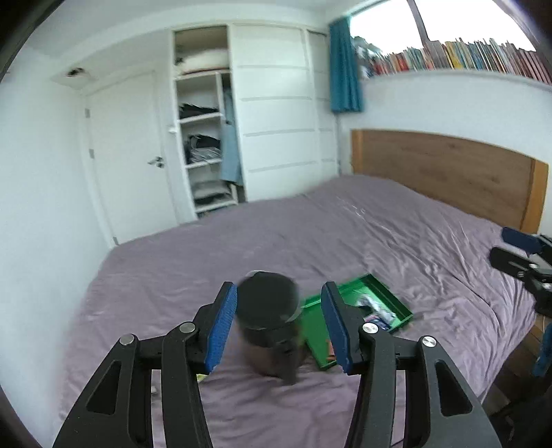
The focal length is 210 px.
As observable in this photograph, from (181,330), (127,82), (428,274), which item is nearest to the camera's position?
(181,330)

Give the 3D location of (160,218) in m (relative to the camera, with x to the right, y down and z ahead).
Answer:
(-1.249, -0.156, 2.021)

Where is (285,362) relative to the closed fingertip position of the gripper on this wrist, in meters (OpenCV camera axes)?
(0.013, 0.159, 0.147)

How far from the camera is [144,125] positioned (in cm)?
159.8

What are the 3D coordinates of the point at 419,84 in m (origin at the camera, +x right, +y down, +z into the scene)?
(0.900, -0.944, 0.861)

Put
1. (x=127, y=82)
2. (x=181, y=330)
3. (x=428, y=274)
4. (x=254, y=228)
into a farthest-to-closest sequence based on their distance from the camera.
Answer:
(x=127, y=82) → (x=254, y=228) → (x=428, y=274) → (x=181, y=330)

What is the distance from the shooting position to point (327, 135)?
1.775 meters

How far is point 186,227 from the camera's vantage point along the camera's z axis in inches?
46.33

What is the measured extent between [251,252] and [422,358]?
2.716 ft

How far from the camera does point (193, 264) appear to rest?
823 millimetres

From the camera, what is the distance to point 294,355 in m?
0.282

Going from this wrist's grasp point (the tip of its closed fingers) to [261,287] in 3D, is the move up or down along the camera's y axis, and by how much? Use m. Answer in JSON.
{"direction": "down", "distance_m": 0.063}

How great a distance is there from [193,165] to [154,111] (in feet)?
2.893

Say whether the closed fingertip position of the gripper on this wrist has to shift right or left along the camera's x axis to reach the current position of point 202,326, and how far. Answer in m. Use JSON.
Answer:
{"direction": "left", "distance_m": 0.031}

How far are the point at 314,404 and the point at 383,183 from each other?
118.4 centimetres

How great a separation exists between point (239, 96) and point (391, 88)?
1.126 m

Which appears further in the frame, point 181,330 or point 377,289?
point 377,289

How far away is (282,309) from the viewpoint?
330 millimetres

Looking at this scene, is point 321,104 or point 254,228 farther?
point 321,104

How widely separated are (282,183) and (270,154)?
27.6cm

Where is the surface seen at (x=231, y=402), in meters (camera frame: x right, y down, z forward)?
(-0.097, 0.360, 0.336)

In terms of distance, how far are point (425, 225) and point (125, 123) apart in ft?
8.224

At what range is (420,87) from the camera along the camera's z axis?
34.04 inches

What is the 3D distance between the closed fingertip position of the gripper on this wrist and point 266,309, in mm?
220

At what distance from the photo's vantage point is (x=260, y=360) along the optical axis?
14.89 inches

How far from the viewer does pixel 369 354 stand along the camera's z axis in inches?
2.56

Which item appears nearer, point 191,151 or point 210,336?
point 210,336
